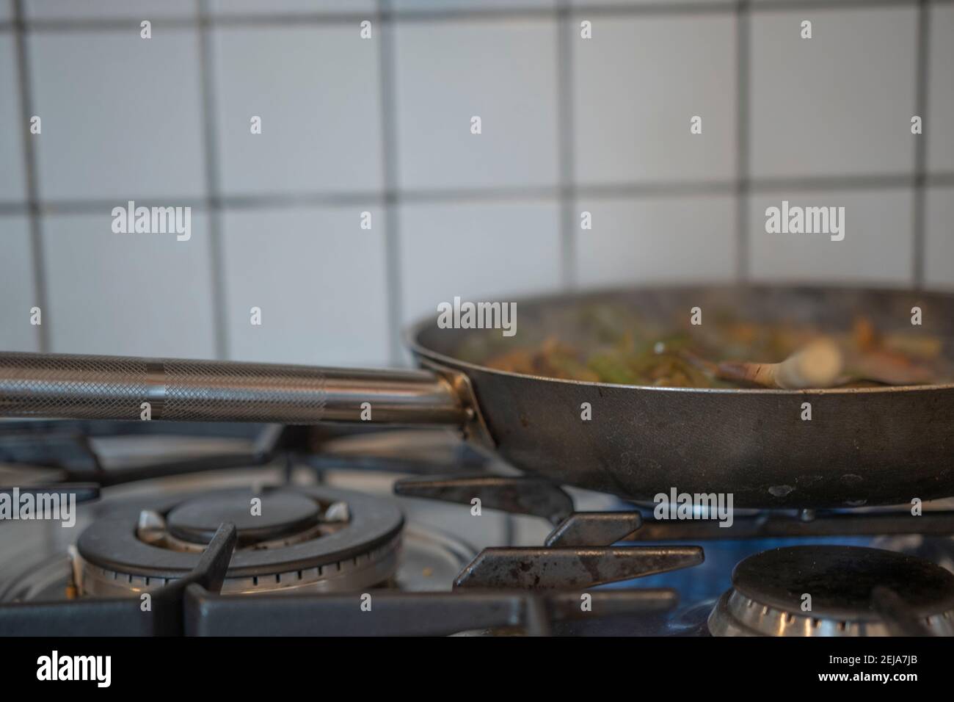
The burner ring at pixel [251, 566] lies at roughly 0.555 m from the camera.
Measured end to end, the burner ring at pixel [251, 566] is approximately 0.127 m.
